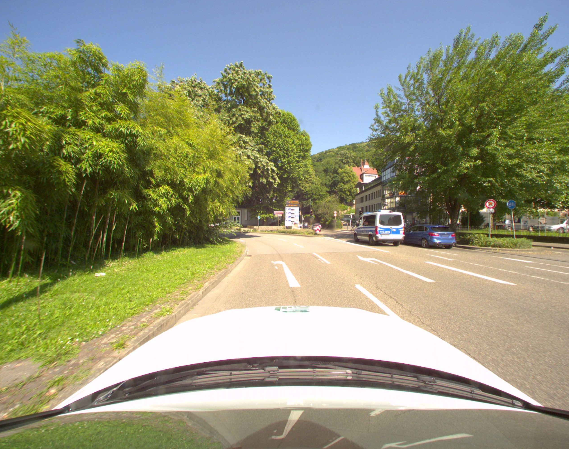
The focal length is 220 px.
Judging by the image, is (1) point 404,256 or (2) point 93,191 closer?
(2) point 93,191

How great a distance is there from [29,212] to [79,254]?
3.40m

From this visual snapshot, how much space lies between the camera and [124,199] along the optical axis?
21.7 feet

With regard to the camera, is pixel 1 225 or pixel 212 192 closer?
pixel 1 225

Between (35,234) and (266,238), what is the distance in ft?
65.2

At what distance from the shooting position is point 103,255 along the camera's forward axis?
8.25 m

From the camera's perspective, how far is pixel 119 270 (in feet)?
21.1

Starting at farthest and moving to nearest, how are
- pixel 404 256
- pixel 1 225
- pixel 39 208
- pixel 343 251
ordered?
pixel 343 251, pixel 404 256, pixel 1 225, pixel 39 208

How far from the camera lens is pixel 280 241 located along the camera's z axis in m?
19.0

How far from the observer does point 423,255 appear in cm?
992

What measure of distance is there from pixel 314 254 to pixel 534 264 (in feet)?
27.9

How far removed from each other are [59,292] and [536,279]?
10.9 meters

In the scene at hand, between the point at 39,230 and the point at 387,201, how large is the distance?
5479cm

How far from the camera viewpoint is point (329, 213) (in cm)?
5116

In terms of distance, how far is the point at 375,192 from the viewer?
2261 inches

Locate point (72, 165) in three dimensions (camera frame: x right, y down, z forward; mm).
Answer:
(-5134, -1417, 5380)

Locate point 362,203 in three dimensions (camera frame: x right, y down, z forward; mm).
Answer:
(25212, -6672, 69334)

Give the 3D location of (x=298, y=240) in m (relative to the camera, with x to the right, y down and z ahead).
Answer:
(1.35, 1.48, 20.54)

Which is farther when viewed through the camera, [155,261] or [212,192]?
[212,192]

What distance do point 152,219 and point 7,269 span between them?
12.9 feet

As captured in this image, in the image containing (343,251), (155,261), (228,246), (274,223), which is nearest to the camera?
(155,261)

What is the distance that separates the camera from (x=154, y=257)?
332 inches

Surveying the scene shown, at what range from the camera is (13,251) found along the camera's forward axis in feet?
17.5
